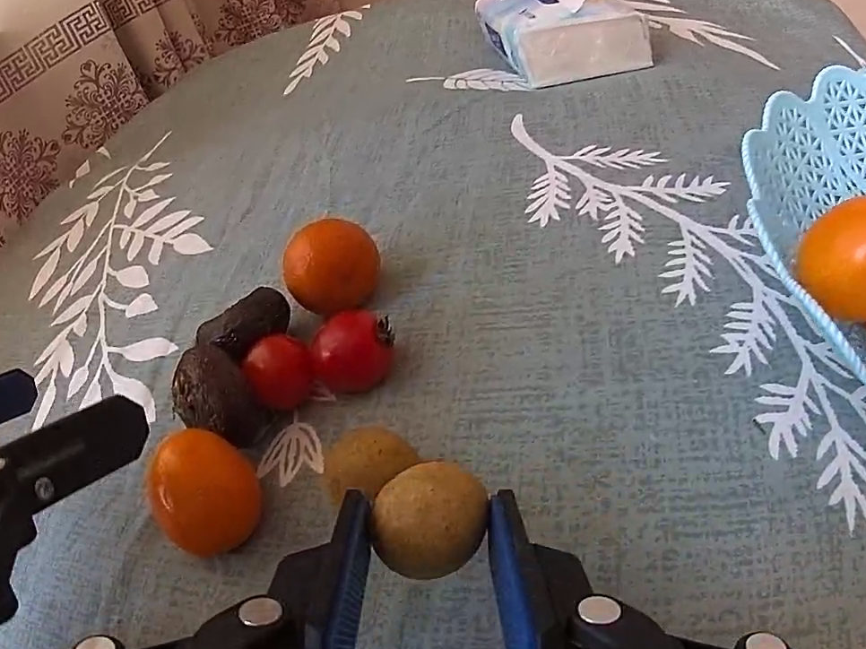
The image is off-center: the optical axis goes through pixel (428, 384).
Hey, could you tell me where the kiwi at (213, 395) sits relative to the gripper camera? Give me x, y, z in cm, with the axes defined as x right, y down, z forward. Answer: -7.0, 0.8, 17.5
